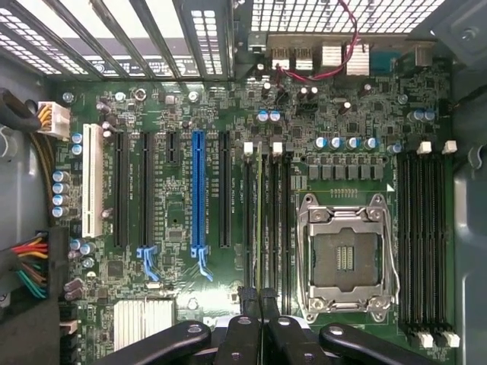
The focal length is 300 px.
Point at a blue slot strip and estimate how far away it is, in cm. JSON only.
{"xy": [198, 144], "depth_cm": 23.5}
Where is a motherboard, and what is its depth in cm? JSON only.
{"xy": [200, 192], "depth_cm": 23.4}
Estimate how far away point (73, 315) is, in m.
0.233
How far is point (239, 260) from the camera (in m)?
0.240
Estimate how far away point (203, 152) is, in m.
0.236
